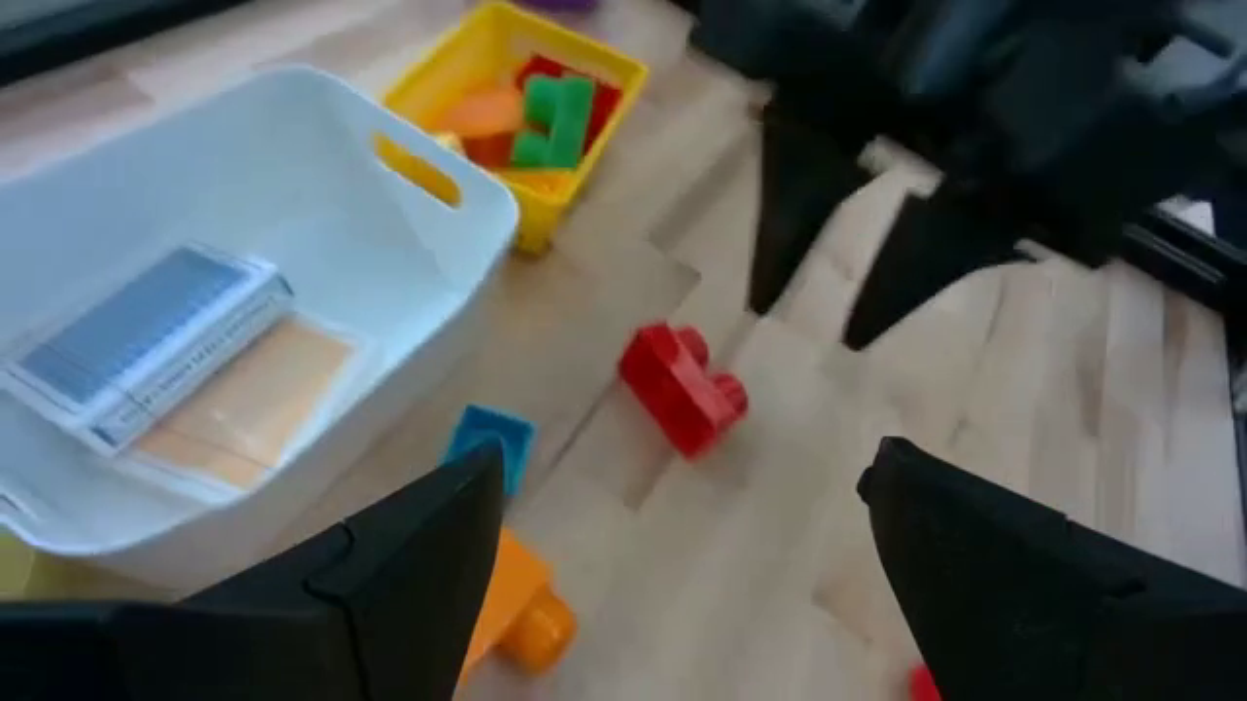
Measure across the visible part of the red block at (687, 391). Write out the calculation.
Real size ≈ 6.4 cm
Edges: (637, 331), (722, 433)
Size in the image = √((722 − 637)² + (433 − 331)²) = 133 px
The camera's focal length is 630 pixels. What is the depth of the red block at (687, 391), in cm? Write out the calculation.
Distance from the camera = focal length × real size / size in the image = 630 × 6.4 / 133 = 30.3 cm
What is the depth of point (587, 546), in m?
0.28
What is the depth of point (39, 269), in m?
0.24
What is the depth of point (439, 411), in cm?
29.5
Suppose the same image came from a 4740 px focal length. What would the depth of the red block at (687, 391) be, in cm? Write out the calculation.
Distance from the camera = focal length × real size / size in the image = 4740 × 6.4 / 133 = 228.1 cm
